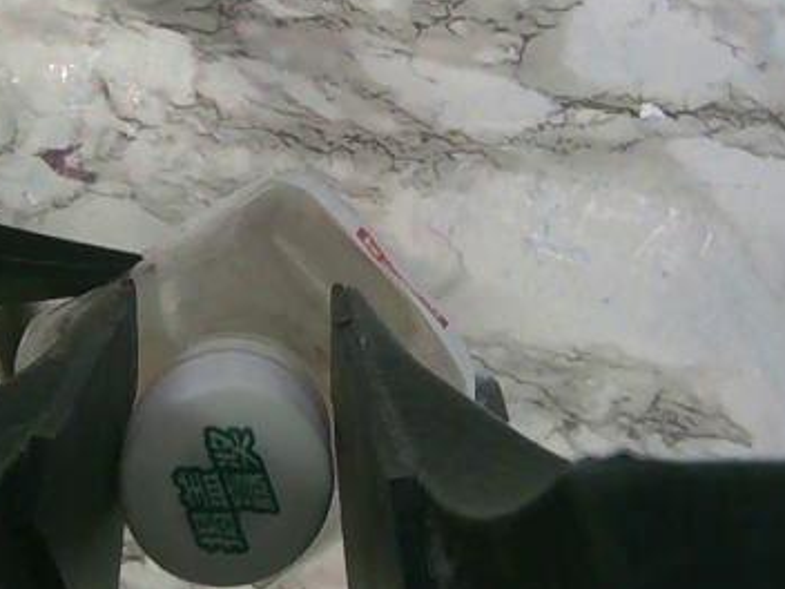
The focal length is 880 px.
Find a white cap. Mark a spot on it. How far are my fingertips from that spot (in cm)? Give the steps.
Where the fingertips would meet: pixel (242, 310), depth ≈ 14.9 cm
White cap: pixel (228, 462), depth ≈ 11.7 cm
Forward = object depth - fingertip depth = 11.7 - 14.9 = -3.2 cm
Right of the fingertips ≈ -0.1 cm
Down from the fingertips ≈ 1.6 cm
Distance = √(forward² + right² + down²) = √((-3.2)² + (-0.1)² + 1.6²) = 3.6 cm
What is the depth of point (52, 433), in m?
0.09
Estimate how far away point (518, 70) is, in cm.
34.0
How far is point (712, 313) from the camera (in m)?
0.33
